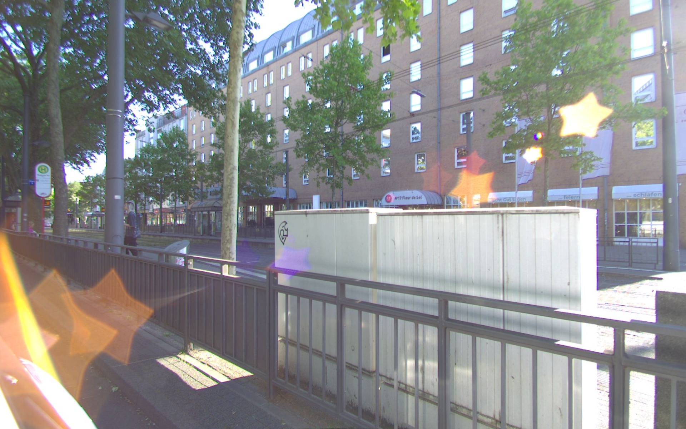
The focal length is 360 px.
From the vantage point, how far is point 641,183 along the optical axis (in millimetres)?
21846

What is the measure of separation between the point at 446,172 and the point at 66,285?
27.9m

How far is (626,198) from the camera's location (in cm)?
2236

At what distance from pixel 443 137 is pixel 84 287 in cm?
2894

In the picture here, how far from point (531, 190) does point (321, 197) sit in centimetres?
2194

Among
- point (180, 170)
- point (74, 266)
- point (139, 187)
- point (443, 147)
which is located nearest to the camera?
point (74, 266)

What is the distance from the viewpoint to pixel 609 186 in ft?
74.8

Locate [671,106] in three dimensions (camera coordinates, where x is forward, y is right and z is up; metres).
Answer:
(11.54, 10.81, 3.36)

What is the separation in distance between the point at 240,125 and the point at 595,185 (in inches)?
1031

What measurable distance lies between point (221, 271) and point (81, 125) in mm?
15680

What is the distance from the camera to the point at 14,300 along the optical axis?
6.85 metres

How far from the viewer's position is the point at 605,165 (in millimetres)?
18859

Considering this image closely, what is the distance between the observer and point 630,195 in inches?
862

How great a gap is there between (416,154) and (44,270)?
93.7ft

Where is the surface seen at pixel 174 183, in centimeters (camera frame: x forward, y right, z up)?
(3911, -1785, 313)

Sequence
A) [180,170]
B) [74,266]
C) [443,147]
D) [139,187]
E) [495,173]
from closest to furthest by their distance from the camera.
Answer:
[74,266] → [495,173] → [443,147] → [180,170] → [139,187]

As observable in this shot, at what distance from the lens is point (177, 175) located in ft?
125

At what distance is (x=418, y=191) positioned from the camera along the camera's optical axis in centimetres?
2951

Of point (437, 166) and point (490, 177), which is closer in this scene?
point (490, 177)

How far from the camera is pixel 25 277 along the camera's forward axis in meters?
8.80

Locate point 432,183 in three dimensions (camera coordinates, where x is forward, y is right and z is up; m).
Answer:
(31.41, 8.35, 2.51)

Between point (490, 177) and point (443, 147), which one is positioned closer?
point (490, 177)

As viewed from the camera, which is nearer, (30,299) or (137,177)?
(30,299)
